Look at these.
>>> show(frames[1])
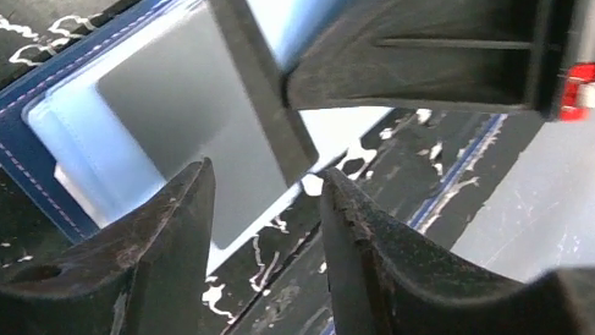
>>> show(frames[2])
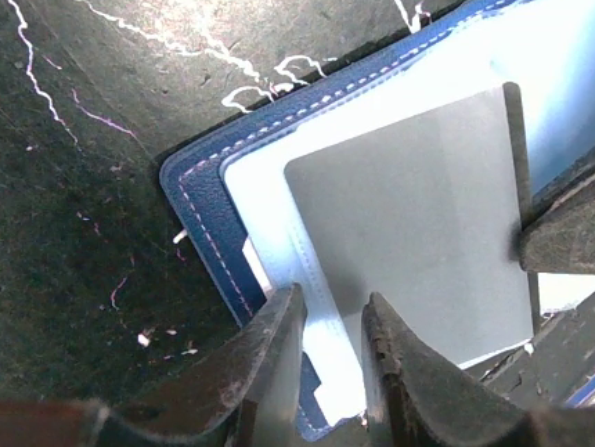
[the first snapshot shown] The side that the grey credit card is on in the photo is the left.
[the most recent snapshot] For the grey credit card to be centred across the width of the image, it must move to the left.
